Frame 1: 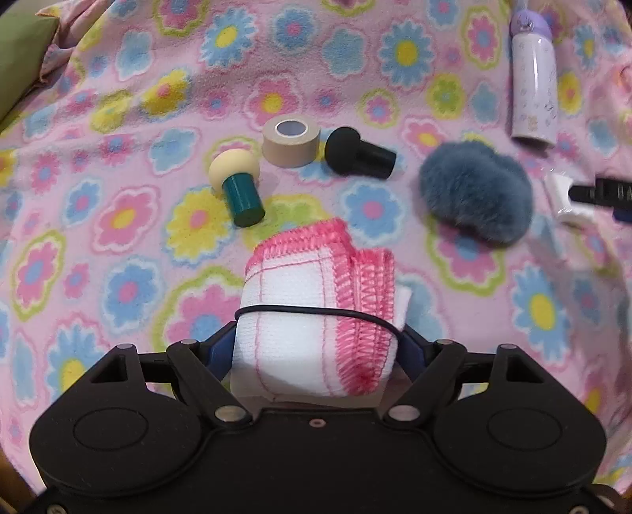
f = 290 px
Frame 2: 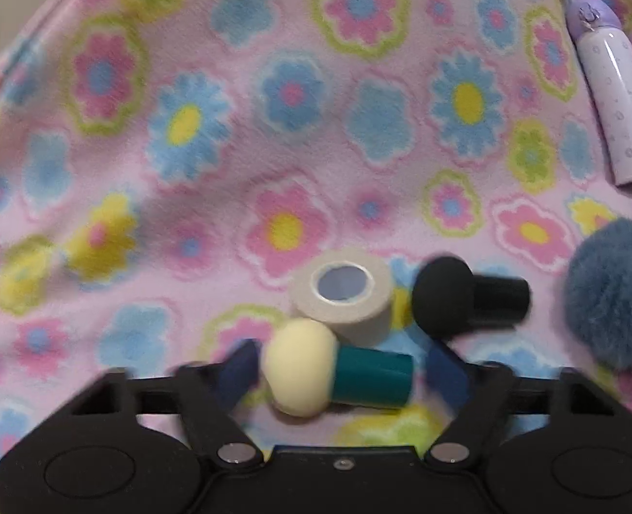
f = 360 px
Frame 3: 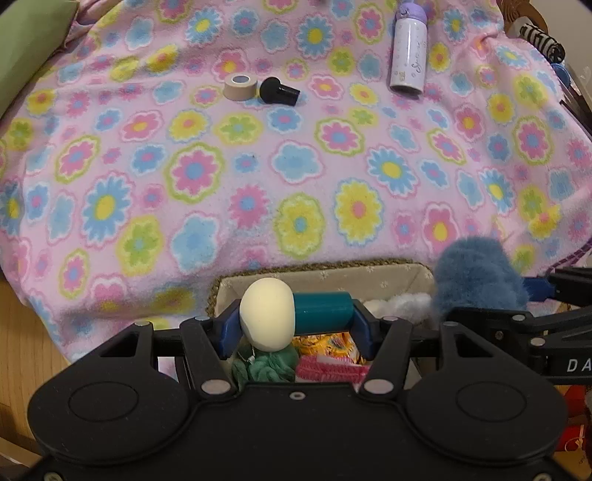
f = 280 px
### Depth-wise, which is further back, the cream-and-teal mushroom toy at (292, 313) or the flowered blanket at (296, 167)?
flowered blanket

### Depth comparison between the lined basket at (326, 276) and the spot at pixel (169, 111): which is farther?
spot at pixel (169, 111)

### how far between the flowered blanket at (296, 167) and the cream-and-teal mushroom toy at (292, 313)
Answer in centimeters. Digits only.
20.5

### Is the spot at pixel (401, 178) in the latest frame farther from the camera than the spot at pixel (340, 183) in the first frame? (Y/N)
Y

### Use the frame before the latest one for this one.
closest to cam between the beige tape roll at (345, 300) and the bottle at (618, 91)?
beige tape roll

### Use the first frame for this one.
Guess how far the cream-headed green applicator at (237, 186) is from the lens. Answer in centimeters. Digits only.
19.1

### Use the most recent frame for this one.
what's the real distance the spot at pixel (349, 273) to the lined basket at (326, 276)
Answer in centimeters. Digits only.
2.4

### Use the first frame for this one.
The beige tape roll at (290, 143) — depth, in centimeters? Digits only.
21.9

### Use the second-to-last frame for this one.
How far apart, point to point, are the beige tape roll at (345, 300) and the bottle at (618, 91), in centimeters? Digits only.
30.1

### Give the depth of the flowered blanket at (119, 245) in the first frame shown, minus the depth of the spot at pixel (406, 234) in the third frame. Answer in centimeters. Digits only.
-10.5

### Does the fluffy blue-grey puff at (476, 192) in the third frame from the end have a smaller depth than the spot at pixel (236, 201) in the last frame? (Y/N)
Y

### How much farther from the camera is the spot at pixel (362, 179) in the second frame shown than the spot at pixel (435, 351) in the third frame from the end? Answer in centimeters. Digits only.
12.1

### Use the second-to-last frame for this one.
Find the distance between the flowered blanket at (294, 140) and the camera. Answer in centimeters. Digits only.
21.0

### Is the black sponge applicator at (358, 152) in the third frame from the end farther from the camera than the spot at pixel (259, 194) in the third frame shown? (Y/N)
N

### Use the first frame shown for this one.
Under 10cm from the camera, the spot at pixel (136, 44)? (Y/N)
N

